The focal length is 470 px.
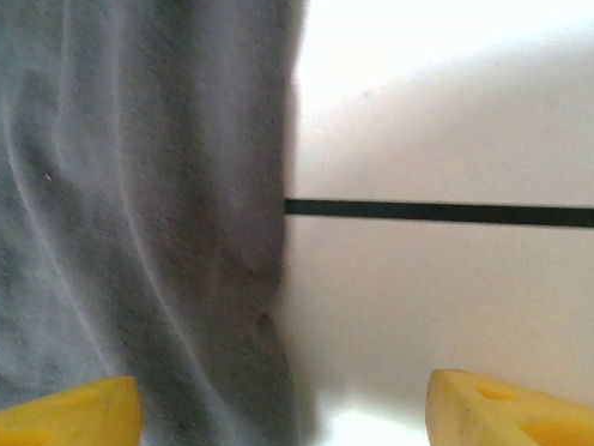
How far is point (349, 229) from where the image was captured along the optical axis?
4.08 inches

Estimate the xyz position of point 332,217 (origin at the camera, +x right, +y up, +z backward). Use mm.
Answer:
(8, 1, -105)

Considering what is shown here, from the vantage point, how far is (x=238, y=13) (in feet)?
0.335

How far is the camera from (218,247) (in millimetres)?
111

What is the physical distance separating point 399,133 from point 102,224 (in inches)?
3.13

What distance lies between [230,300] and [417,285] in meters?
0.043

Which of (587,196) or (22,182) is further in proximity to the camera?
(22,182)

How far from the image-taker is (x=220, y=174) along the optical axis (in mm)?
109

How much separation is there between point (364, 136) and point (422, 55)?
1.9 cm

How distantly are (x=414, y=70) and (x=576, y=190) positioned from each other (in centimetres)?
3.7

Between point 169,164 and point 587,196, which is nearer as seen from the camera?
point 587,196

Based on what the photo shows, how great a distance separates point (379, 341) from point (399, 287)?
13 mm

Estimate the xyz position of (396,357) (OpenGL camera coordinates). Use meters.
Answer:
(0.022, -0.029, -0.104)

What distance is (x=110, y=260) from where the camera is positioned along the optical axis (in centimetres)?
12.2

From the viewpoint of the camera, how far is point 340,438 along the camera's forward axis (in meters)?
0.112

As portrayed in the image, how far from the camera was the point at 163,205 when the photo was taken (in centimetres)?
10.9

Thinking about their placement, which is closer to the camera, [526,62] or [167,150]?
[526,62]

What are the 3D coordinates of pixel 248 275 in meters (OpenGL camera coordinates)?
(-0.011, -0.012, -0.110)

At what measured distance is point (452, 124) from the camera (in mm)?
92

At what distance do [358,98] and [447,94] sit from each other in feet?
0.057

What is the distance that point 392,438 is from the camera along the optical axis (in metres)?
0.107
